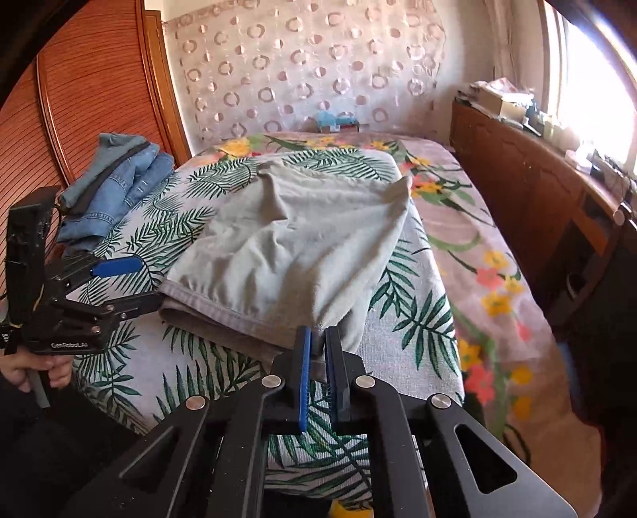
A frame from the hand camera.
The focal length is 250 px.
Prompt: Work out how far the khaki cotton pants at x=287, y=239 is from the pinkish bedspread at x=490, y=263. (in cm) Roughly is fine. Write numbers in words.
Response: Fifty-eight centimetres.

Prompt: Say the depth of the pinkish bedspread at x=490, y=263. (in cm) Roughly is fine. Write numbers in words.
Response: Fifty-three centimetres.

Prompt: What's the distance between the surface at x=126, y=144 and the surface at x=344, y=87 in cm? Roughly is fine. Write numbers in words.
Response: One hundred eighty-one centimetres.

Prompt: From where the camera stands, is the khaki cotton pants at x=287, y=239 or the surface at x=344, y=87 closer?
Response: The khaki cotton pants at x=287, y=239.

Prompt: Let me know the depth of the surface at x=126, y=144. (in cm) Roughly is fine. Write numbers in words.
Response: Thirty-three centimetres.

Prompt: How far off is the surface at x=451, y=370 from whoever took this picture in cm? Roughly is fine. Write numbers in words.
Response: Fourteen centimetres.

